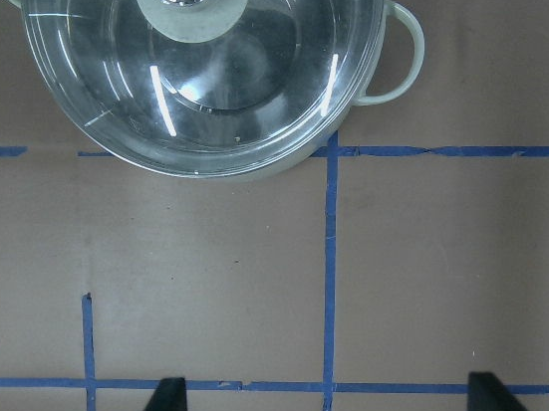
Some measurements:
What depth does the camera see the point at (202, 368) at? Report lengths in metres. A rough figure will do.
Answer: 0.47 m.
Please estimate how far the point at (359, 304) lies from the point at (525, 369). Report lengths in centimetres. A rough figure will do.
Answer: 18 cm.
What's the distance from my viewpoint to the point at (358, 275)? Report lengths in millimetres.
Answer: 452 mm.
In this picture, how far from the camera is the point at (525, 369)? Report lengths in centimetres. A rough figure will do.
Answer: 45 cm.
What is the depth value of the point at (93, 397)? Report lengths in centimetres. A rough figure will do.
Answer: 48 cm.
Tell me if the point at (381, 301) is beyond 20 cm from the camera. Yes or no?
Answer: Yes.
